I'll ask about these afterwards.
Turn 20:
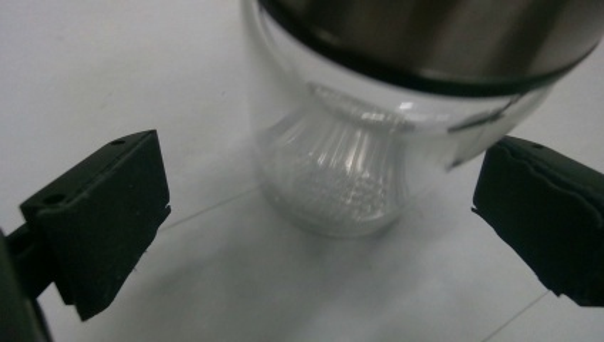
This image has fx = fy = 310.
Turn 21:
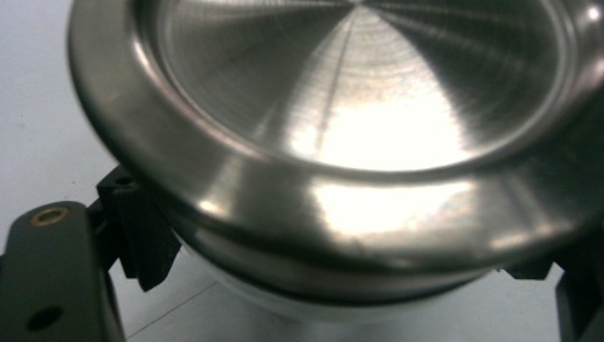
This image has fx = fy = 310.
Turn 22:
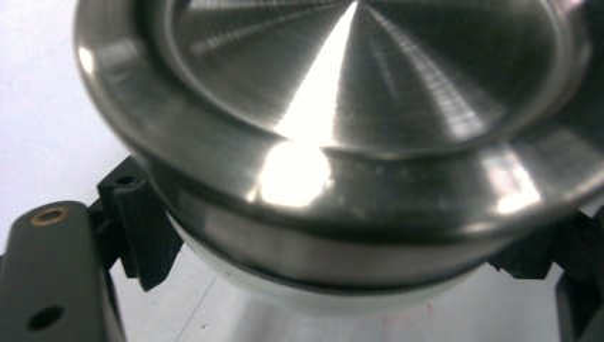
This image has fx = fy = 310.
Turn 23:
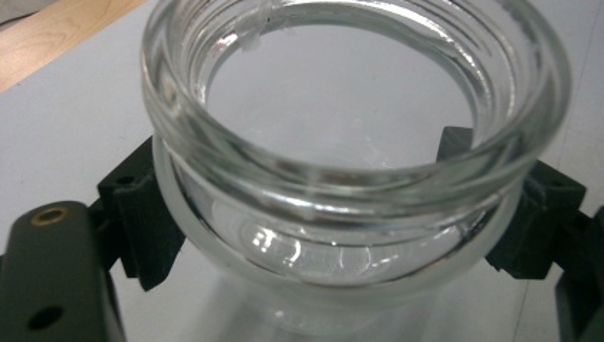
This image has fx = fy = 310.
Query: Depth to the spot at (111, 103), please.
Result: 0.187 m.
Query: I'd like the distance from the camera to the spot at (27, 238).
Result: 0.061 m.
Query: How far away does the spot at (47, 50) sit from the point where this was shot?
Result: 0.242 m.
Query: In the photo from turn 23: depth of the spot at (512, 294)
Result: 0.132 m.
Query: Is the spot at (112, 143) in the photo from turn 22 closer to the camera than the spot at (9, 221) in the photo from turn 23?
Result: No.
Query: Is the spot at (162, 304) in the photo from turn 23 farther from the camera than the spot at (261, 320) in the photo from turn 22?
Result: No.
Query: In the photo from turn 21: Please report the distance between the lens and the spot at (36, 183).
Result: 0.142 m.
